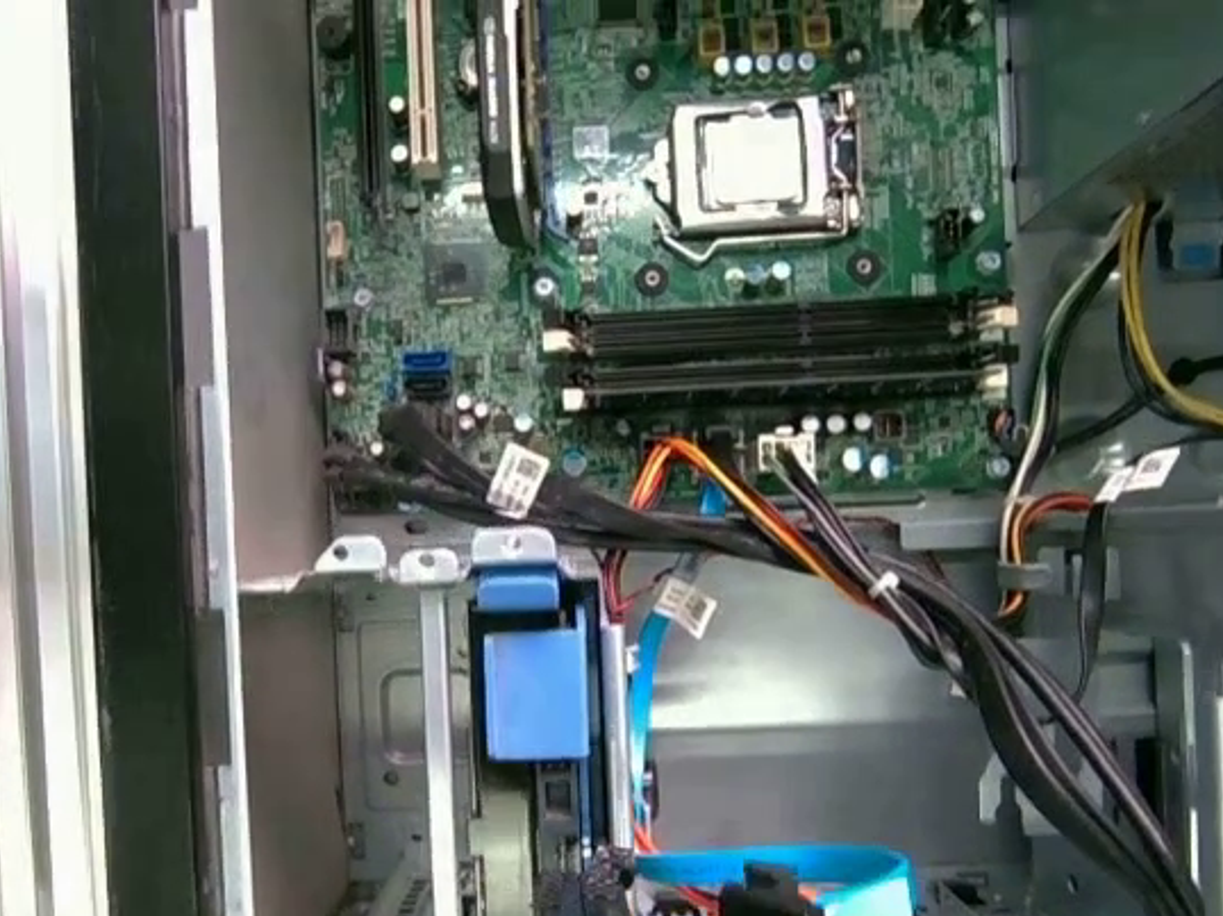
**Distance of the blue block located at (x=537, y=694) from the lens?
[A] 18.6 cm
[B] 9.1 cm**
A

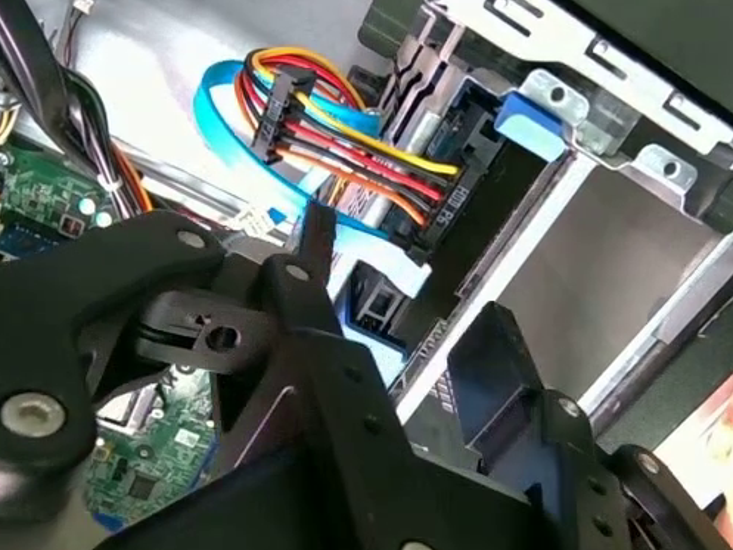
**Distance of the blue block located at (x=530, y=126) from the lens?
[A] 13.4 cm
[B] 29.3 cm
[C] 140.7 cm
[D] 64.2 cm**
A

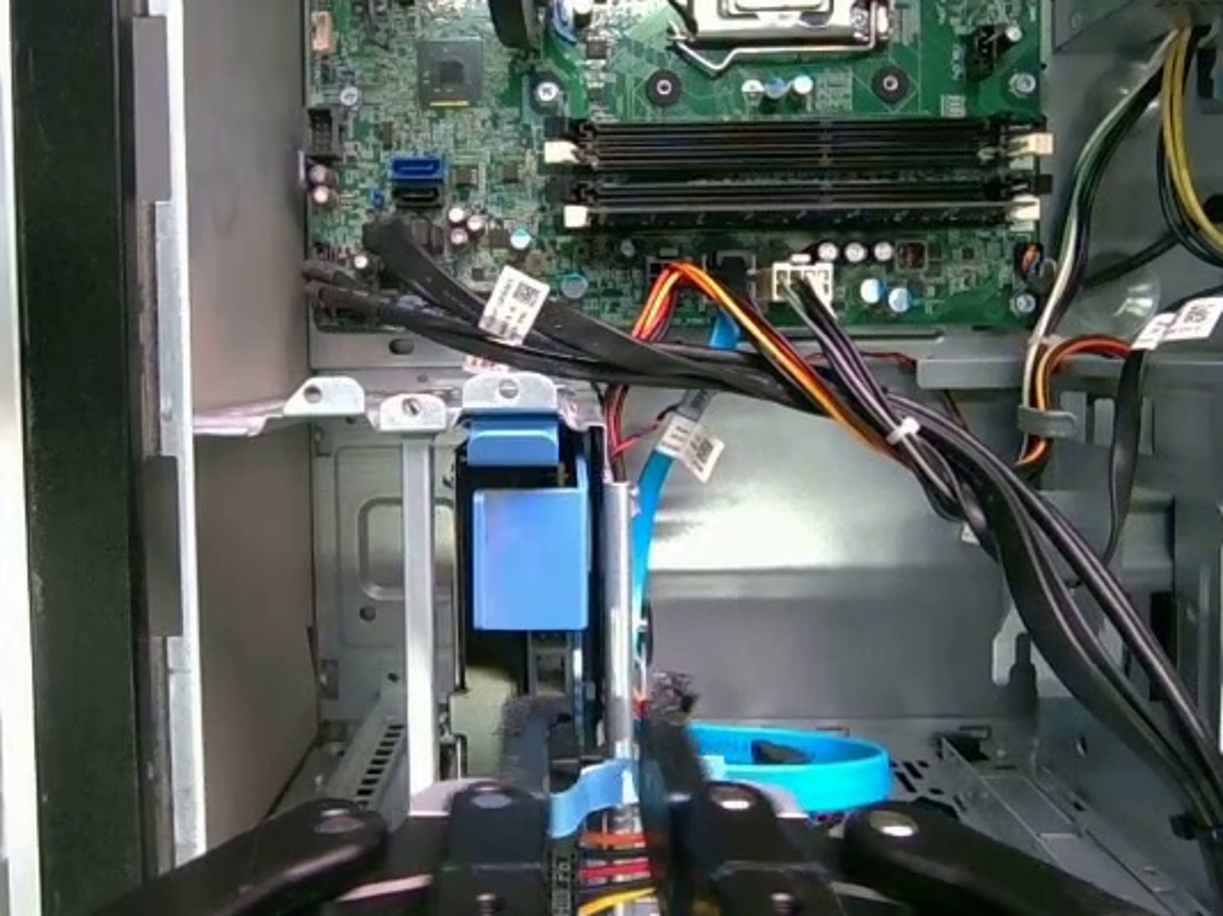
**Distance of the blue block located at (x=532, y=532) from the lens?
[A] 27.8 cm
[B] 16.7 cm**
B

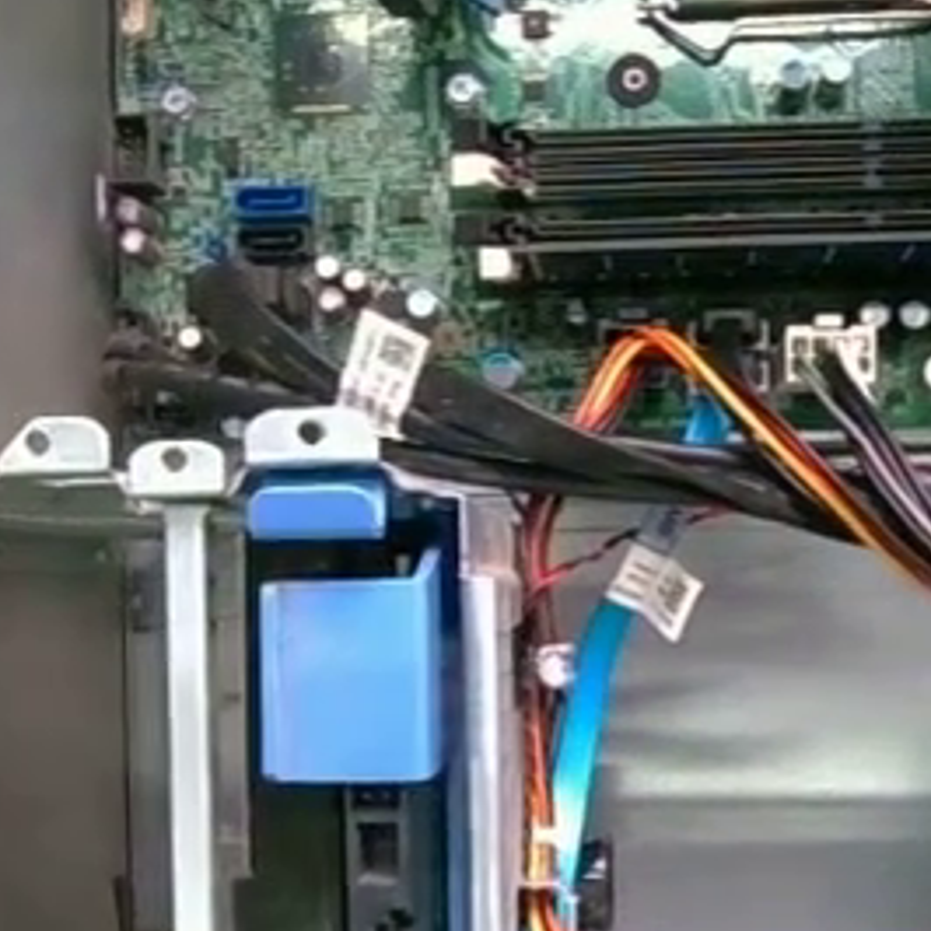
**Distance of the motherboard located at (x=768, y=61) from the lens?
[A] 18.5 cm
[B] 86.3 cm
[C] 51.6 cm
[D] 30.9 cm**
D

